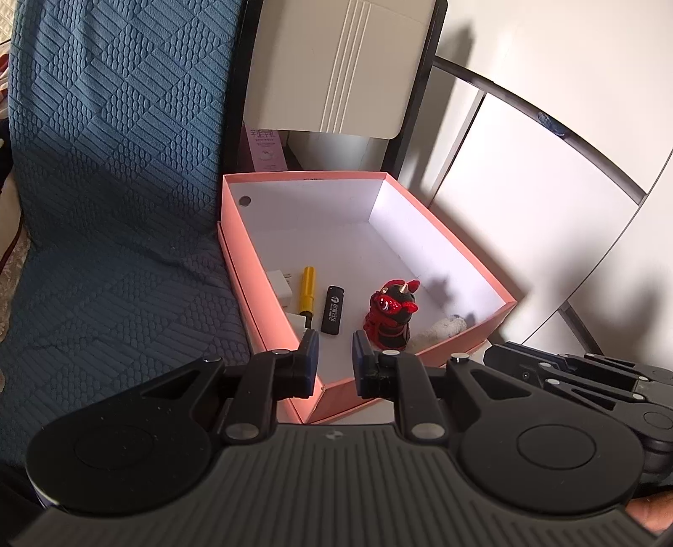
Between point [307, 247] and point [227, 278], the one lying at greater depth is point [307, 247].
Out of point [116, 290] and point [178, 41], closest to the camera is point [178, 41].
Relative to the camera, point [460, 149] sits at a depth of 62.1 cm.
The range from the camera to point [193, 335] is 38.8 cm.
